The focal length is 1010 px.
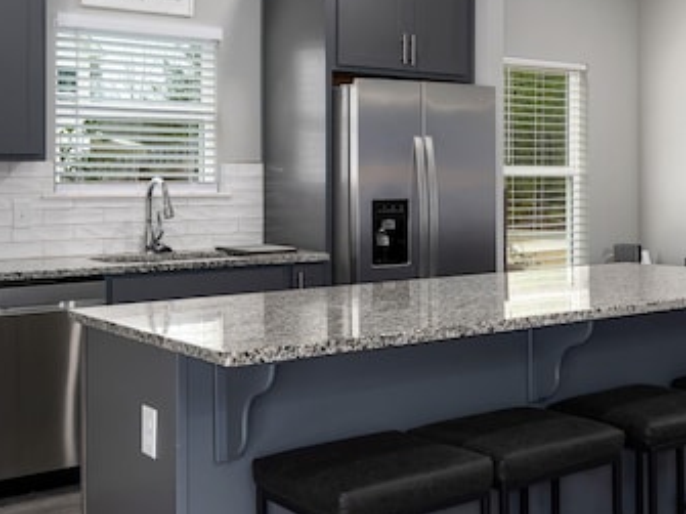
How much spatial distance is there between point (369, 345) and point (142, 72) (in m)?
3.16

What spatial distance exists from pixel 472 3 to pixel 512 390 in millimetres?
3009

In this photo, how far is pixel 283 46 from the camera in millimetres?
5171

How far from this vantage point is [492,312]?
2593mm

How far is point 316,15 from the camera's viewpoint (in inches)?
193

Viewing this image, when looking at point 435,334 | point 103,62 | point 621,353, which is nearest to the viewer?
point 435,334

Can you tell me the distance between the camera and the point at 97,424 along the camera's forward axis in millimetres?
2703

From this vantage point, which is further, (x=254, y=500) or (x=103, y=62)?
(x=103, y=62)

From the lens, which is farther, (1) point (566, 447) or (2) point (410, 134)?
(2) point (410, 134)

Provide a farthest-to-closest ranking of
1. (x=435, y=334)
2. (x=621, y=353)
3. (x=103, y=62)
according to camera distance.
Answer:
(x=103, y=62), (x=621, y=353), (x=435, y=334)

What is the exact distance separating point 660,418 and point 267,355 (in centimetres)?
127

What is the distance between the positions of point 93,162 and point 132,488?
264 cm

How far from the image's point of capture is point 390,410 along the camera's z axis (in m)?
2.72

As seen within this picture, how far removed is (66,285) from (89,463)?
1.45m

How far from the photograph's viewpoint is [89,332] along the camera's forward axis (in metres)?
2.72

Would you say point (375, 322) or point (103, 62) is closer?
point (375, 322)

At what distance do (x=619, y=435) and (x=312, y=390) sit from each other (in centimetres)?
81

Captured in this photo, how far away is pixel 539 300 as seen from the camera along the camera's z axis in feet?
9.36

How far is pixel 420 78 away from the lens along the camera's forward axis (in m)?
5.28

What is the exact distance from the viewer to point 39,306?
4024 mm

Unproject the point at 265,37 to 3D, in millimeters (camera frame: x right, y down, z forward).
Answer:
(-414, -1168, 5332)

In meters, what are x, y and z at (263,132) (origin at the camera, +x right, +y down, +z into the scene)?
(-0.43, -0.67, 5.38)

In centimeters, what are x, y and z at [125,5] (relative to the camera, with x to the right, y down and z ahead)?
(-105, -122, 483)
